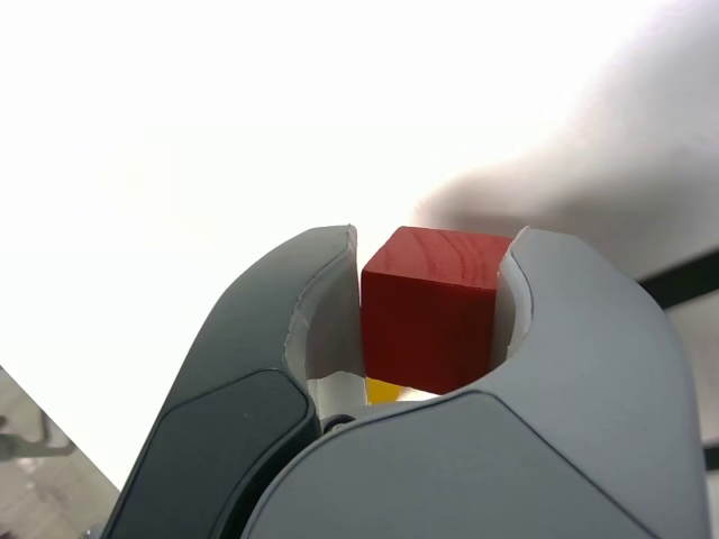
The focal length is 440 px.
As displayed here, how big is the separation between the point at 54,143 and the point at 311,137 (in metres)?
0.181

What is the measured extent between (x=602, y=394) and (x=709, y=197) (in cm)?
14.3

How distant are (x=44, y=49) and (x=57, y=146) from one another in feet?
0.182

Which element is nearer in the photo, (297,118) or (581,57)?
(581,57)

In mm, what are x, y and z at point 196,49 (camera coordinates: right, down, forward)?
(-77, -105, 208)

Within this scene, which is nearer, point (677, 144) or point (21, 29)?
point (677, 144)

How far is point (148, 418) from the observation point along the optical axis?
1.228ft

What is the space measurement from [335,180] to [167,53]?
0.343ft

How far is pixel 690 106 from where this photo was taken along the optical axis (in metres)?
0.149

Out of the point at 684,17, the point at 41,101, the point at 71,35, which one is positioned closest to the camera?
the point at 684,17

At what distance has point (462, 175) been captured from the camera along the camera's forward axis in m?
0.188

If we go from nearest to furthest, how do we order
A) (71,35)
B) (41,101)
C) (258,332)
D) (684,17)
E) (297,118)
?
(258,332) → (684,17) → (297,118) → (71,35) → (41,101)

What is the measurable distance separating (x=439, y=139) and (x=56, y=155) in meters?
0.243

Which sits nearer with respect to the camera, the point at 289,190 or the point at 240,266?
the point at 289,190

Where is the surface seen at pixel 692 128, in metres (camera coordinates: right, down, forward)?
(0.118, -0.050, 0.152)

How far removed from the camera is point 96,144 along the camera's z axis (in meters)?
0.258

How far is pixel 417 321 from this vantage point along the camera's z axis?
12.3cm

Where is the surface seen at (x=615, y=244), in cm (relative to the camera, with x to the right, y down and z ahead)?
(10.6, -1.1, 17.7)

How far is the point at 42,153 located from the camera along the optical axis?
279 millimetres

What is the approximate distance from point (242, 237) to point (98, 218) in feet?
0.371

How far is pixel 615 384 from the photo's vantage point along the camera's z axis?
6.2cm

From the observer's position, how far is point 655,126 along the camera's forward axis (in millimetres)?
155

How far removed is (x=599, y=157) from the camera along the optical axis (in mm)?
166
